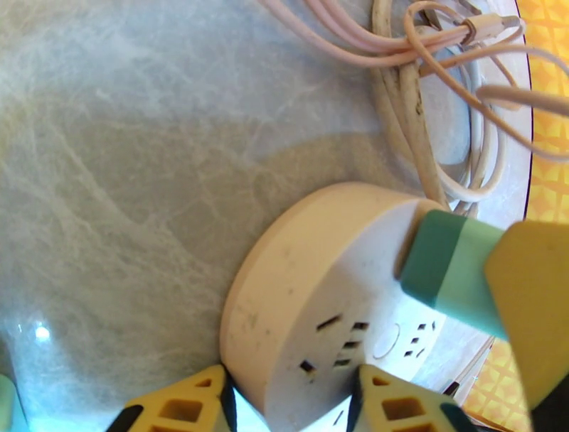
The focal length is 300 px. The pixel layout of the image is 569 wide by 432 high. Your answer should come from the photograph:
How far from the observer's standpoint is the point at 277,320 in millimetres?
67

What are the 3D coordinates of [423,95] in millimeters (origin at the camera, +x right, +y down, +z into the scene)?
(60, -58, 111)

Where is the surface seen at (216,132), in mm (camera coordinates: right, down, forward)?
(-17, -23, 69)

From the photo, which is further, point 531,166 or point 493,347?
point 493,347

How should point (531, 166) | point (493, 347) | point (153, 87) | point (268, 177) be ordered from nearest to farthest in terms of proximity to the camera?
point (153, 87) → point (268, 177) → point (531, 166) → point (493, 347)

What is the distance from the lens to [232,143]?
7.2 centimetres

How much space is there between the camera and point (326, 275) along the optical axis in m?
0.065

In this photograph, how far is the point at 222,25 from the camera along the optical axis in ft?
0.199

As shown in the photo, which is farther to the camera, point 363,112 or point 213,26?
point 363,112

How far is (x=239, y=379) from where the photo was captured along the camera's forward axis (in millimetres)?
78

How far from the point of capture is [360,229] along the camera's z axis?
6.7 centimetres

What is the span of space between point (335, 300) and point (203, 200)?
0.040m

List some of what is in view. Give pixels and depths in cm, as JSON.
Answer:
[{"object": "round white socket", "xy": [313, 284], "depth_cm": 6.5}]

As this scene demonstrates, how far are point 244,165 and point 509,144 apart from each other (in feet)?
0.857

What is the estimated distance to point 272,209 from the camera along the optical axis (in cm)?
8.4

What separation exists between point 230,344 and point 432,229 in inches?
2.51

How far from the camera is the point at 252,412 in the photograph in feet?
0.333

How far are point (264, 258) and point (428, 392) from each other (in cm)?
6.0
